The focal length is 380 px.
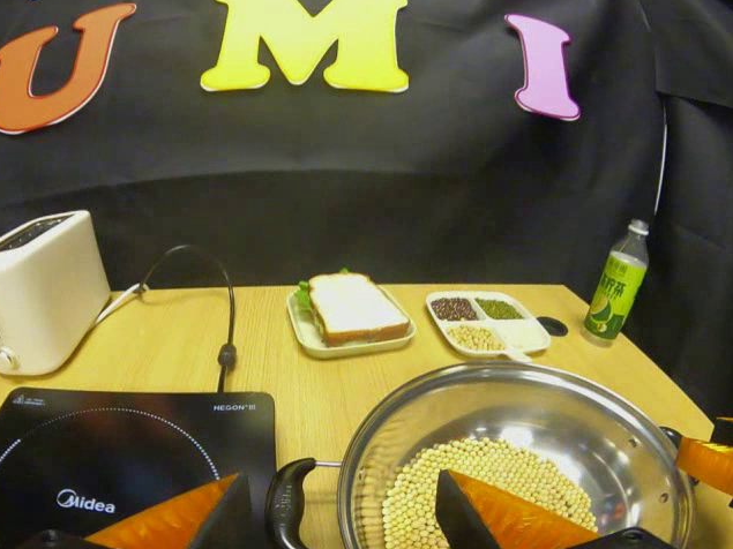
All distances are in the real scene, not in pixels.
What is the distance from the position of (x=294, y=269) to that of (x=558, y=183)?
22.72 inches

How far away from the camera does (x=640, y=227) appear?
38.7cm

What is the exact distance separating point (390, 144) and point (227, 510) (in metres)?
0.623

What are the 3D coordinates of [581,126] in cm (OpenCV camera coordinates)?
(45.6, -38.0, 63.9)

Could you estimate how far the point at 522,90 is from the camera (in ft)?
1.944

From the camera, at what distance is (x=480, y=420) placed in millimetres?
266

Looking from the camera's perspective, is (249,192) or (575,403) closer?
(575,403)

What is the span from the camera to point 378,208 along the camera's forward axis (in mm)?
645

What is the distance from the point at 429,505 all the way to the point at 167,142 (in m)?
0.654

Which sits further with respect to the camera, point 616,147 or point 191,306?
point 616,147

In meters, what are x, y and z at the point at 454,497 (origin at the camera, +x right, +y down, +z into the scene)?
(0.036, 0.097, 0.116)

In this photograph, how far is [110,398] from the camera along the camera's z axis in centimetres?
23.6

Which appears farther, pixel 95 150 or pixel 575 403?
pixel 95 150

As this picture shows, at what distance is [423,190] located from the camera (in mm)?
651

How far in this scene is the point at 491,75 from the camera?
1.908ft

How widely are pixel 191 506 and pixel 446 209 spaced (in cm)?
65.7

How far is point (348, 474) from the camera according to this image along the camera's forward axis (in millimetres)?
170

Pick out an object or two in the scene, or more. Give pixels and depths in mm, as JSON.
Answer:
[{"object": "table", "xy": [172, 347], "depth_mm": 388}]
